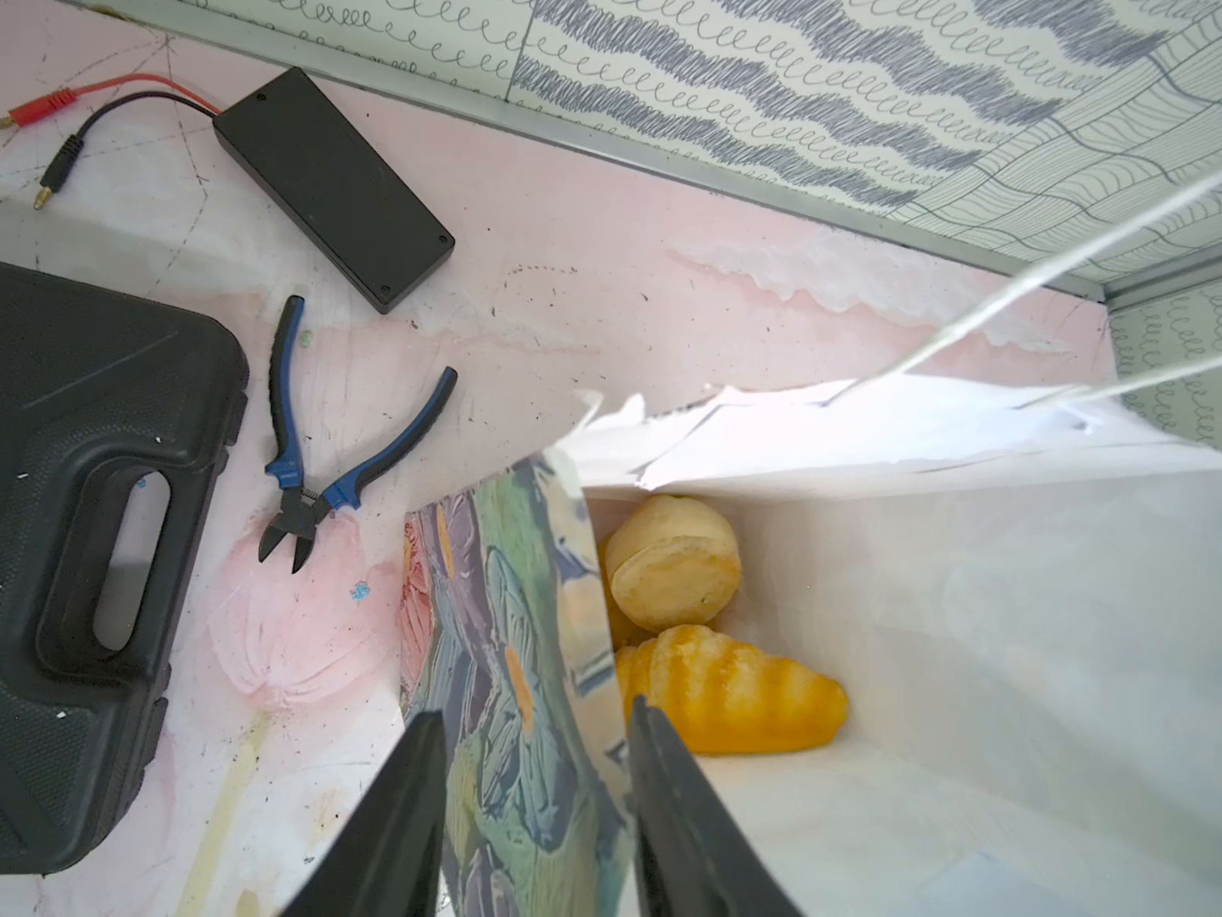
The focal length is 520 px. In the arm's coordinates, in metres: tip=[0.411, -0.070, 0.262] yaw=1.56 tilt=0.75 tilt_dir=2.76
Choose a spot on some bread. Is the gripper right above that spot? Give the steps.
Bread: pixel (672, 565)
Going straight down, the gripper lands at: (538, 741)
Offset right in the picture: about 0.127 m
Offset up in the picture: about 0.032 m
Picture right, in the arm's axes = (cos(yaw), sin(yaw)) = (cos(1.56), sin(1.56)) = (0.011, 1.000)
Picture up, in the arm's axes = (-sin(yaw), cos(yaw)) = (-1.000, 0.011)
Move = offset right * picture right + offset up * picture up = 0.127 * (0.011, 1.000) + 0.032 * (-1.000, 0.011) = (-0.031, 0.127) m
Target = tip + move = (0.411, -0.070) + (-0.031, 0.127) = (0.380, 0.057) m
Length of the move = sqrt((-0.031)^2 + 0.127^2) = 0.131 m
Lined up (within 0.02 m)? 0.131 >= 0.02, so no
